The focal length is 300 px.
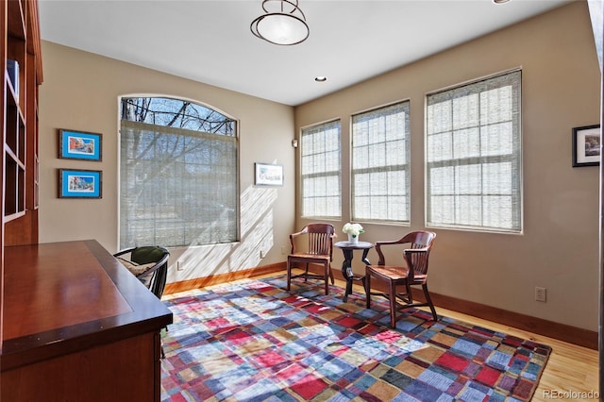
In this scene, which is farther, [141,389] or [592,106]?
[592,106]

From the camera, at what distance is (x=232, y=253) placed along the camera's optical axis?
4.60 m

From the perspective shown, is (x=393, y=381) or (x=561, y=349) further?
(x=561, y=349)

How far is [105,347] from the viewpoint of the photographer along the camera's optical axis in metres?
0.87

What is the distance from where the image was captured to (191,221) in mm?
4242

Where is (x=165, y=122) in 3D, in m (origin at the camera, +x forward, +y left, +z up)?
(4.03, 1.80, 1.04)

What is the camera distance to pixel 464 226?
130 inches

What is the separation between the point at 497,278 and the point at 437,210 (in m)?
0.92

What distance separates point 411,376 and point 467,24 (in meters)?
3.09

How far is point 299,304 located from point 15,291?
8.79 feet

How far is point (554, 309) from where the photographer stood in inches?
105

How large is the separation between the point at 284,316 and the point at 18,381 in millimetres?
2563

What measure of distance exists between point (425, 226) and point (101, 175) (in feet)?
12.4

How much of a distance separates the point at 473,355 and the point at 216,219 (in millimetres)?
3479

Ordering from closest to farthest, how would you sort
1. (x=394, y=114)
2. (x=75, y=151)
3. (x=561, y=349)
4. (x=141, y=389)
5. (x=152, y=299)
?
(x=141, y=389) < (x=152, y=299) < (x=561, y=349) < (x=75, y=151) < (x=394, y=114)

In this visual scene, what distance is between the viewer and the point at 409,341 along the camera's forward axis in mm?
2590

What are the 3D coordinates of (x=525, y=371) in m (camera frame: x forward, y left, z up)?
(2.13, -1.56, -1.19)

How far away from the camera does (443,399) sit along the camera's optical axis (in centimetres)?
184

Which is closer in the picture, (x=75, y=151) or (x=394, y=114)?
(x=75, y=151)

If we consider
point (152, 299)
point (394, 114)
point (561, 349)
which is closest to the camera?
point (152, 299)

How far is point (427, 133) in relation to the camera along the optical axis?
3619 mm

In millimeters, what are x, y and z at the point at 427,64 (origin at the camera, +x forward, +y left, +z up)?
(3561, -1471, 1593)

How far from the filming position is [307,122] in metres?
5.20
